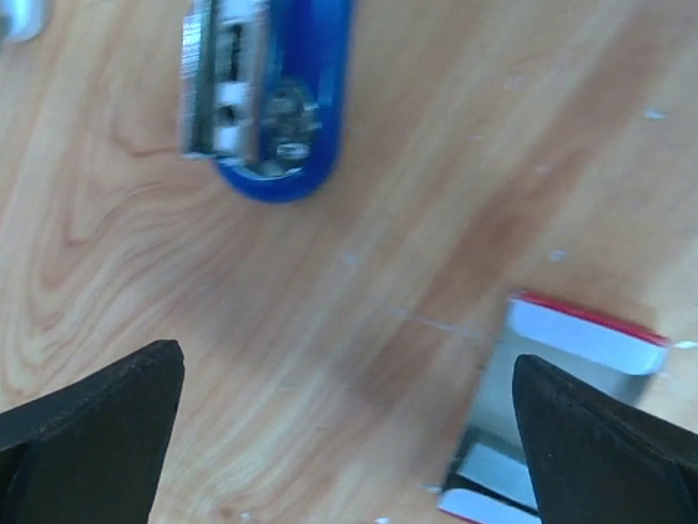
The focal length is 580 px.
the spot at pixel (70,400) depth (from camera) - 3.9 inches
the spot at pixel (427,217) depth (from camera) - 6.2 inches
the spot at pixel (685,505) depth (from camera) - 2.8 inches
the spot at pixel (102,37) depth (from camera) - 6.6 inches
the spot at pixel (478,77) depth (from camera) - 5.7 inches
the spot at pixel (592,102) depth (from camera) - 5.5 inches
